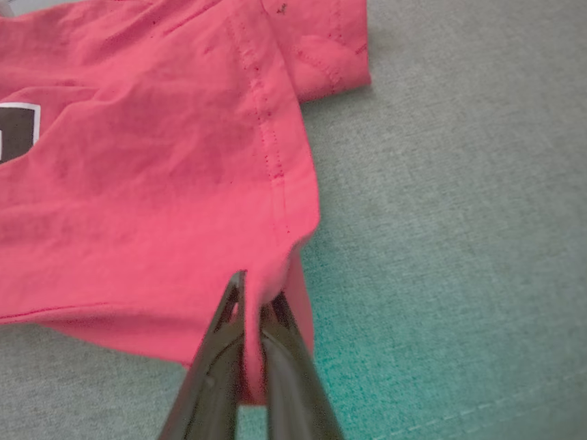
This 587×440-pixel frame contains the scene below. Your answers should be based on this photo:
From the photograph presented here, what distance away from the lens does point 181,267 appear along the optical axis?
12.6 cm

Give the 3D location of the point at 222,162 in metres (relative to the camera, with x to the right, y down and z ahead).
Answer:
(-0.030, -0.024, 0.142)

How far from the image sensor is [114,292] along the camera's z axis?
11.9 cm

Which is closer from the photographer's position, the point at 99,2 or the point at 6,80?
the point at 6,80

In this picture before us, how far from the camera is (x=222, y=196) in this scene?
140 millimetres

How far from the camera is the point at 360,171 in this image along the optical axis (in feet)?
0.487

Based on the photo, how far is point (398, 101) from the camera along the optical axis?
164mm

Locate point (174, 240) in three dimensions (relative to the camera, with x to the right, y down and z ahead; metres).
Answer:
(-0.049, 0.008, 0.133)

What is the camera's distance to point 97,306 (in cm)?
11.5

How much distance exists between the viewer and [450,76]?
0.556 ft

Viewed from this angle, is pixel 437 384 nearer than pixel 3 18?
Yes

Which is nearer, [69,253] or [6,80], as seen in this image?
[69,253]

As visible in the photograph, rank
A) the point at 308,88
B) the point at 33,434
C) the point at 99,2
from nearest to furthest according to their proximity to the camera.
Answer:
the point at 33,434
the point at 308,88
the point at 99,2

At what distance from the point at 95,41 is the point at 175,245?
0.134 metres

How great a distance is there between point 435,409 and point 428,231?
0.209 feet

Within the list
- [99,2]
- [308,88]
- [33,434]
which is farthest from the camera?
[99,2]

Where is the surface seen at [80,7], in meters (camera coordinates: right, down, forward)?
(-0.125, -0.127, 0.193)

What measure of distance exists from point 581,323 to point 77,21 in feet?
0.917

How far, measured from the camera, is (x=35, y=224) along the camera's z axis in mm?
130

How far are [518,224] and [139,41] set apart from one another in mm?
196

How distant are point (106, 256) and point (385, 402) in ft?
0.391

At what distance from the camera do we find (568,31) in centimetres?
17.9

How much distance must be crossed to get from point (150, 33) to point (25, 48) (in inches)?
2.97
